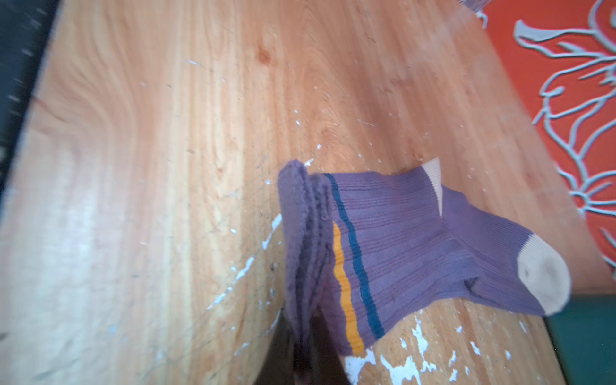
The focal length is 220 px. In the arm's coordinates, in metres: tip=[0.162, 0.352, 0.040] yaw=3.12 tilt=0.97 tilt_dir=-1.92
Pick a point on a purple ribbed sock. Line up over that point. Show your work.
Purple ribbed sock: pixel (525, 282)
Spot straight below the gripper: (278, 305)
Gap right in the image ≈ 0.254 m
Gap up in the image ≈ 0.011 m
Image right, in the arm's axes = (cos(yaw), sin(yaw)) = (cos(3.12), sin(3.12)) = (-1.000, 0.022)
Image up, in the arm's axes = (-sin(yaw), cos(yaw)) = (-0.022, -1.000)
Move = gap right × image right + gap up × image up = 0.254 × (-1.000, 0.022) + 0.011 × (-0.022, -1.000) = (-0.254, -0.005) m
New position = tip + move = (0.162, 0.352) + (-0.254, -0.005) = (-0.092, 0.347) m
Length of the move = √((-0.254)² + (-0.005)²) = 0.254 m
Lined up already (within 0.02 m)? 0.254 ≥ 0.02, so no
